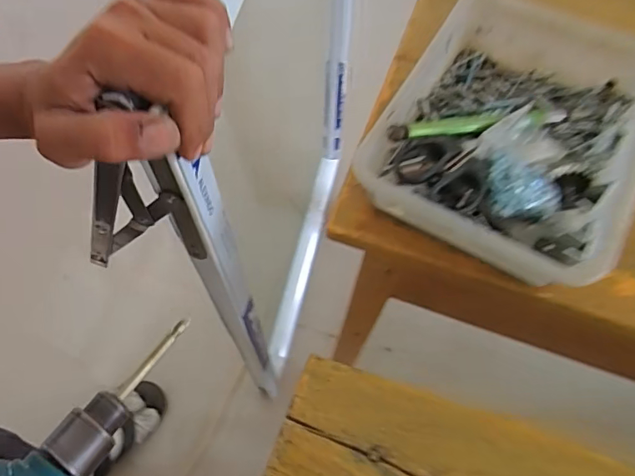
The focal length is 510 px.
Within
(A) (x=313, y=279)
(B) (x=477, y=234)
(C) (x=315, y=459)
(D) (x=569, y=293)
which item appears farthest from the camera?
(A) (x=313, y=279)

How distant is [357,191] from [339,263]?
74.5cm

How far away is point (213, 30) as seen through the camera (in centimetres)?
26.0

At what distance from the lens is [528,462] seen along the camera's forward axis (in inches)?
12.50

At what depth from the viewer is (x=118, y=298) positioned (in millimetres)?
1478

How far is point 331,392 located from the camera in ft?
1.07

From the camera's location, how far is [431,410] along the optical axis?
0.33 meters

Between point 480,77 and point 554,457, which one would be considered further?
point 480,77

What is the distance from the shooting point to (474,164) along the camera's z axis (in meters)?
0.37

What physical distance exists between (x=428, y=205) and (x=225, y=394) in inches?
31.15

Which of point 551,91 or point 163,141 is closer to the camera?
point 163,141

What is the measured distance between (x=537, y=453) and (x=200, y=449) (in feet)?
2.62

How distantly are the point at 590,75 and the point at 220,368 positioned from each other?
0.83 metres

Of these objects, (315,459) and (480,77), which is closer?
(315,459)

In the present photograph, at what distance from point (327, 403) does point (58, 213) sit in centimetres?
139.1

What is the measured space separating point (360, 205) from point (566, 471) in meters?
0.21

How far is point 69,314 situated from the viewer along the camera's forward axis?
143.4 cm

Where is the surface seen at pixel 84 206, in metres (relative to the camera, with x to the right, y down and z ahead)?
(-0.724, -0.098, 1.480)

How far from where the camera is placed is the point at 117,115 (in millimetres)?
226

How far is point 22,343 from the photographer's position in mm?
1367

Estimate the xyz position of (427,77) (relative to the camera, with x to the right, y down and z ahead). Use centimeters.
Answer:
(8.4, -12.7, 41.1)

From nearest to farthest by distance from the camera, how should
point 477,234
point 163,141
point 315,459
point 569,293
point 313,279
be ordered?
point 163,141 < point 315,459 < point 477,234 < point 569,293 < point 313,279

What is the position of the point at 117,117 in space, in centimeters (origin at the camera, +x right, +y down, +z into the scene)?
(-9.4, -5.6, 22.5)
